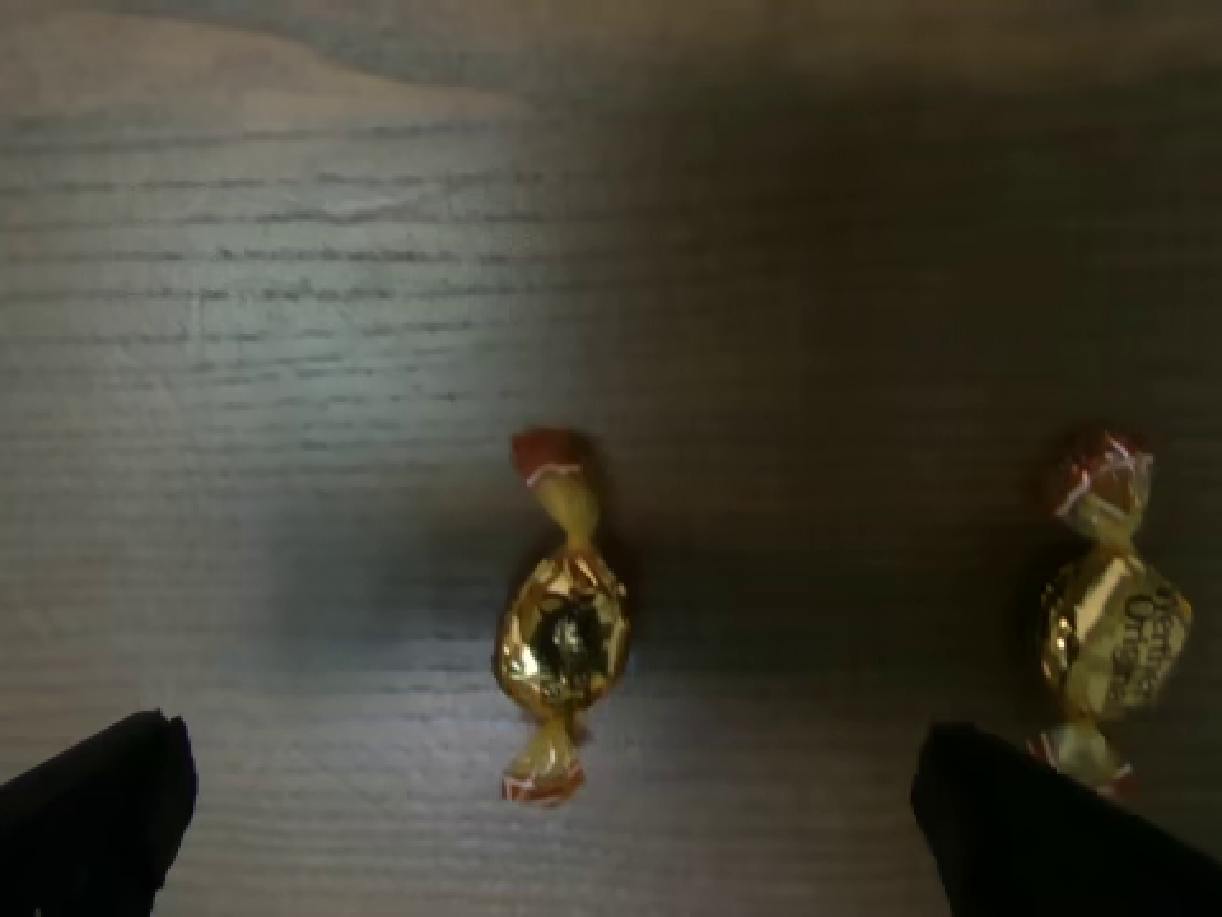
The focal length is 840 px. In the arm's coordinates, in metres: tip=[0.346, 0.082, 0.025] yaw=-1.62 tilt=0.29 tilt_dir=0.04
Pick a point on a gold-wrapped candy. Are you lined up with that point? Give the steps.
Gold-wrapped candy: pixel (563, 625)
Spot straight below the gripper: (572, 635)
Error right in the image ~ -0.001 m
Error up in the image ~ 0.002 m
Image right, in the arm's axes = (cos(yaw), sin(yaw)) = (cos(-1.62), sin(-1.62)) = (-0.049, -0.999)
Image up, in the arm's axes = (-sin(yaw), cos(yaw)) = (0.999, -0.049)
Move = error right * image right + error up * image up = -0.001 * (-0.049, -0.999) + 0.002 * (0.999, -0.049) = (0.002, 0.001) m
New position = tip + move = (0.346, 0.082) + (0.002, 0.001) = (0.348, 0.083) m
Length of the move = sqrt(0.002**2 + 0.001**2) = 0.002 m
Lined up (within 0.02 m)? 0.002 < 0.02, so yes
